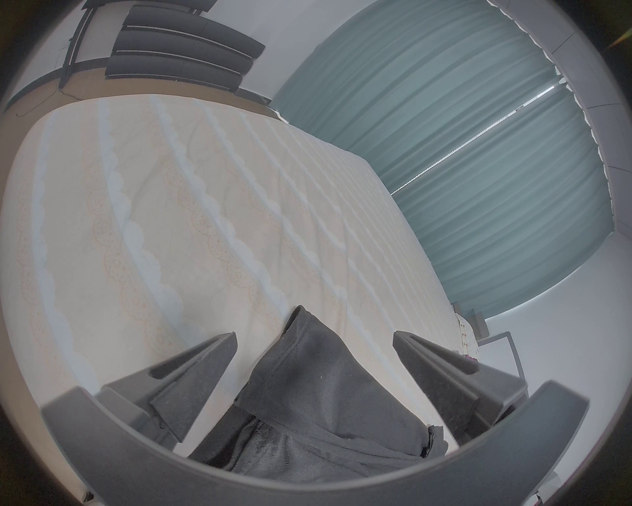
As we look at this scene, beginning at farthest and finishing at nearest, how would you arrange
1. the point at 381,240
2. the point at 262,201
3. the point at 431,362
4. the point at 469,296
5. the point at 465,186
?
1. the point at 469,296
2. the point at 465,186
3. the point at 381,240
4. the point at 262,201
5. the point at 431,362

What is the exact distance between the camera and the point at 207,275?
121 millimetres

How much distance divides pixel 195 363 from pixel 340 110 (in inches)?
72.88

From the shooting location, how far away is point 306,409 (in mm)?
115

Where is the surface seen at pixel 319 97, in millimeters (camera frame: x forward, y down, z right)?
(1303, -1524, 40)

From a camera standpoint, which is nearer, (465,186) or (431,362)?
(431,362)

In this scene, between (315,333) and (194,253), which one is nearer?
(194,253)

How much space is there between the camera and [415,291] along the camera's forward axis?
0.488 metres

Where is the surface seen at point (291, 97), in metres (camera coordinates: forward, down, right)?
(1.419, -1.676, -0.252)

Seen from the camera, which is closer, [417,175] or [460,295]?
[417,175]

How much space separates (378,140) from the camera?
48.86 inches

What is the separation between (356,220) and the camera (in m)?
0.383

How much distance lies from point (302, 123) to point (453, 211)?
1656 millimetres

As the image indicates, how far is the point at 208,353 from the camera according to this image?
0.213 feet

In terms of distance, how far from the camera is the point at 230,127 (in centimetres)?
21.9

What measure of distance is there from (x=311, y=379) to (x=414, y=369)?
103mm

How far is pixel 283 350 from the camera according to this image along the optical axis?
133 millimetres

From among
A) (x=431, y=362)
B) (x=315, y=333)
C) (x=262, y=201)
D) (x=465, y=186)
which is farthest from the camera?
(x=465, y=186)

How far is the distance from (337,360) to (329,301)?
69mm

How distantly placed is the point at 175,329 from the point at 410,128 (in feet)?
5.587

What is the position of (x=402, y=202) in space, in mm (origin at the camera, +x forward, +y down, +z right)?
(1345, -438, 753)

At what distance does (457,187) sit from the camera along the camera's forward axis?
1.084 meters

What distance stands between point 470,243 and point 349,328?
166.6cm
